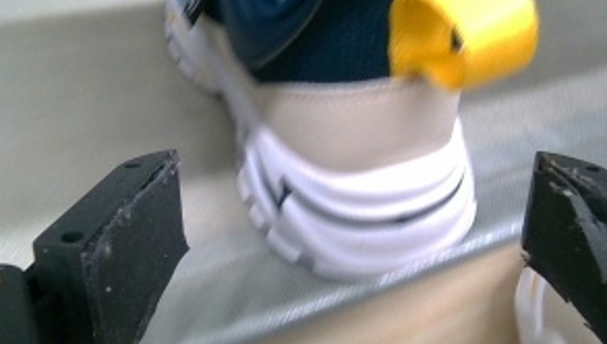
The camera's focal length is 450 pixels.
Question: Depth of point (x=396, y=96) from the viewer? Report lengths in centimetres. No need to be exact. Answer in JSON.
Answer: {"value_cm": 12}

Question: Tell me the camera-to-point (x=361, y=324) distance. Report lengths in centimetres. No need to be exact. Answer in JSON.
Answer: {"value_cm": 15}

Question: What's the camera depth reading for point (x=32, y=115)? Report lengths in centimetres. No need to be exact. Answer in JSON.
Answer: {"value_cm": 20}

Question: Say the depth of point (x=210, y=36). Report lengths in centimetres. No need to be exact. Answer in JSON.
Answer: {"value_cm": 17}

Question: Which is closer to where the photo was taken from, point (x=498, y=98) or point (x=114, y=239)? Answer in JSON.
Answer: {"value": "point (x=114, y=239)"}

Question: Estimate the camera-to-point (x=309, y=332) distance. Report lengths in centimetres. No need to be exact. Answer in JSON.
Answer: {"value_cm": 15}

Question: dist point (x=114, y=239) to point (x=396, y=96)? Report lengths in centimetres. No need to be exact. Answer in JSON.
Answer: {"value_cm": 8}

